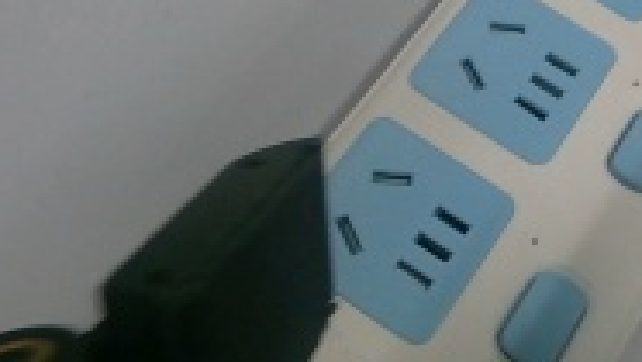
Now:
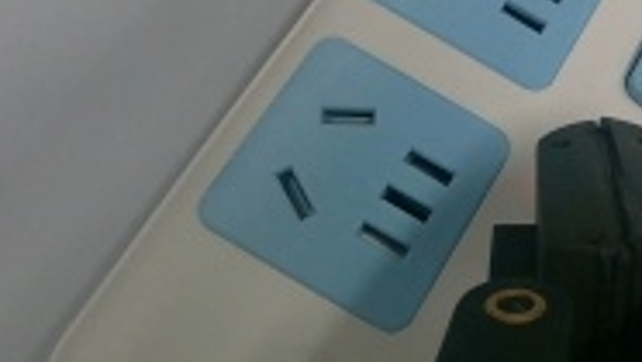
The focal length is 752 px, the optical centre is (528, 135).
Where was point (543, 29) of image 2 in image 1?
[546, 118]
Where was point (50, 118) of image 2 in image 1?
[157, 169]
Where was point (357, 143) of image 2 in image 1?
[398, 198]
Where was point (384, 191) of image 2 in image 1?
[417, 236]
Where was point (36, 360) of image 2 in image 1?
hidden
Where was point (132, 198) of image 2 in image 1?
hidden
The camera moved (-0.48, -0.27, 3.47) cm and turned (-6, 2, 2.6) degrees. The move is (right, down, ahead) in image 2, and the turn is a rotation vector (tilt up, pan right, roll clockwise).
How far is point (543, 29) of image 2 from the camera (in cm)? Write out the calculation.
In image 1: (546, 118)
Lens distortion: small
With the camera's turn undone = (546, 118) rotated by (6, -2, -2.6) degrees = (517, 39)
Parallax in x = 517 - 543 = -26 px
Pixels from centre = 517 - 528 = -11 px
Depth = (focal length · move right - pixels from centre · move ahead) / parallax = (752 · (-0.48) - (-11) · 3.47) / (-26) = (-360.96 - (-38.17)) / (-26) = -322.79 / (-26) = 12.4 cm
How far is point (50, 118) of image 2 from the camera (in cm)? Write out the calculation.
In image 1: (157, 169)
Lens distortion: small
With the camera's turn undone = (157, 169) rotated by (6, -2, -2.6) degrees = (124, 108)
Parallax in x = 124 - 50 = 74 px
Pixels from centre = 124 - 528 = -404 px
Depth = (focal length · move right - pixels from centre · move ahead) / parallax = (752 · (-0.48) - (-404) · 3.47) / 74 = (-360.96 - (-1401.88)) / 74 = 1040.92 / 74 = 14.1 cm
